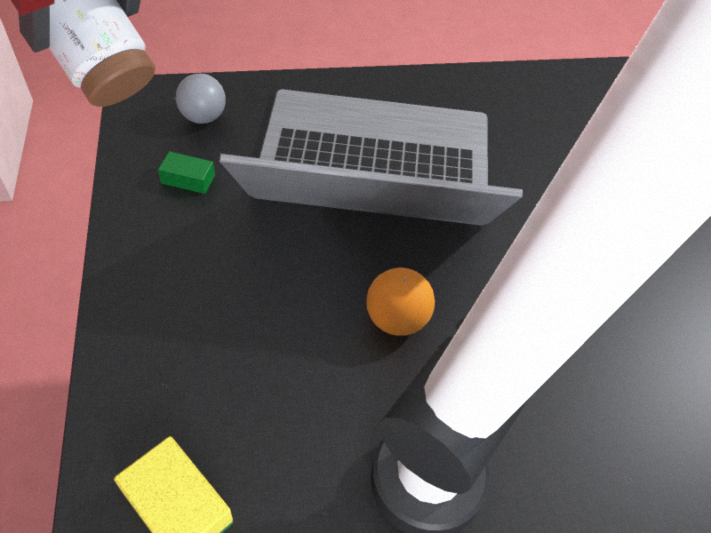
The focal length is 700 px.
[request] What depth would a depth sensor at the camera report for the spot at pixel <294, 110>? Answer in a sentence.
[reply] It's 98.3 cm away.
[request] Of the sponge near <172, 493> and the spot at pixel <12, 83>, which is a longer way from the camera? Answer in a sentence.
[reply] The spot at pixel <12, 83> is farther.
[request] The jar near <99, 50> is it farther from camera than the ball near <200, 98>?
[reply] Nope
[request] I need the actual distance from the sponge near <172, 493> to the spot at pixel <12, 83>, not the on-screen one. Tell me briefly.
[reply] ~179.6 cm
